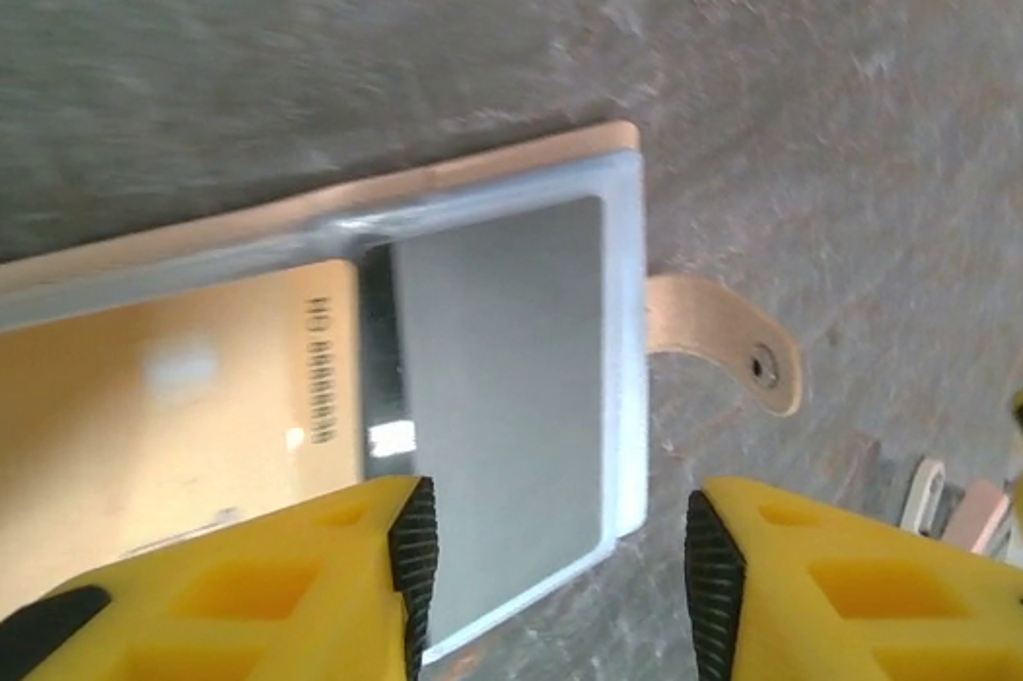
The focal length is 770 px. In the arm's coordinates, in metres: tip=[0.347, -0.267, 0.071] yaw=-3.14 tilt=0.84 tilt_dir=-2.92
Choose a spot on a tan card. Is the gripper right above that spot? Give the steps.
Tan card: at (107, 434)
Where the gripper would land: (347, 387)
Error right in the picture ≈ -0.035 m
Error up in the picture ≈ 0.007 m (measured in the arm's xy plane; from this camera angle, the point appears below the landing spot)
Picture right, in the arm's axes = (cos(yaw), sin(yaw)) = (cos(-3.14), sin(-3.14)) = (-1.000, -0.002)
Picture up, in the arm's axes = (-sin(yaw), cos(yaw)) = (0.002, -1.000)
Move = error right × picture right + error up × picture up = -0.035 × (-1.000, -0.002) + 0.007 × (0.002, -1.000) = (0.035, -0.007) m
New position = tip + move = (0.347, -0.267) + (0.035, -0.007) = (0.382, -0.274) m
Distance to move = √(0.035² + (-0.007)²) = 0.036 m
Lined up (within 0.02 m)? 0.036 ≥ 0.02, so no
